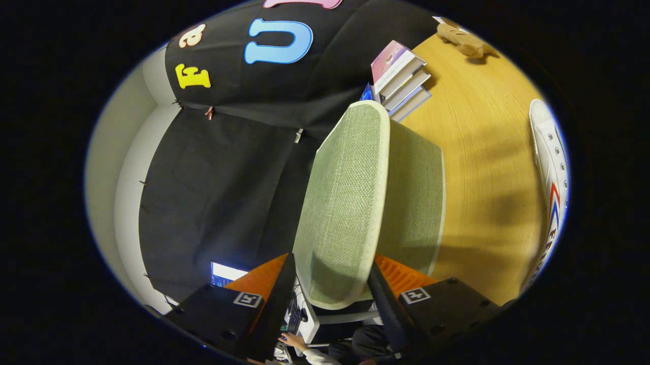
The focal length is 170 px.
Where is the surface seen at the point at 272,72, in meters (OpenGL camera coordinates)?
(-0.275, 0.656, -0.588)

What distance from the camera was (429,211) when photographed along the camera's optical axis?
0.655ft

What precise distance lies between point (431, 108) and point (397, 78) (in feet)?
0.353

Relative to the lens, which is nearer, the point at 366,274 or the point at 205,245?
the point at 366,274

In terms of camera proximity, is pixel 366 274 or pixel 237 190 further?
pixel 237 190

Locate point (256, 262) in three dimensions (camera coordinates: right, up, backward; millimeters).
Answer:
(-454, -533, -882)

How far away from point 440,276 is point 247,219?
99.0 cm

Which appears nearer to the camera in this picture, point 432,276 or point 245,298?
point 245,298

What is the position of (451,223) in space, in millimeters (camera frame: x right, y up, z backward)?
(184, -60, -197)

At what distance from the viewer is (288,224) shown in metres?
0.958

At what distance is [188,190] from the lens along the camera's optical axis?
32.75 inches

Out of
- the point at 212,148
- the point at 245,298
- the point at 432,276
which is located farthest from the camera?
the point at 212,148

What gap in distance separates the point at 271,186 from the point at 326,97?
0.669 metres

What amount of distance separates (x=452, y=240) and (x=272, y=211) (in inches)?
36.47

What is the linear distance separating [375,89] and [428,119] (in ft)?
0.509

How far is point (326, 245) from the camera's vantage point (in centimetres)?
13.5

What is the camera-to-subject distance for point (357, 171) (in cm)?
13.6

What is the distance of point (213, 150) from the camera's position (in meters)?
0.905

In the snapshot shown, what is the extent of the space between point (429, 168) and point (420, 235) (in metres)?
0.112

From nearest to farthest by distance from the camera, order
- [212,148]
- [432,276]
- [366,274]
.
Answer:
1. [366,274]
2. [432,276]
3. [212,148]

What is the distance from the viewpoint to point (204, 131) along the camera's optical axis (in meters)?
0.894

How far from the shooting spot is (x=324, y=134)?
1027mm

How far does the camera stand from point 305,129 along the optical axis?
1018mm
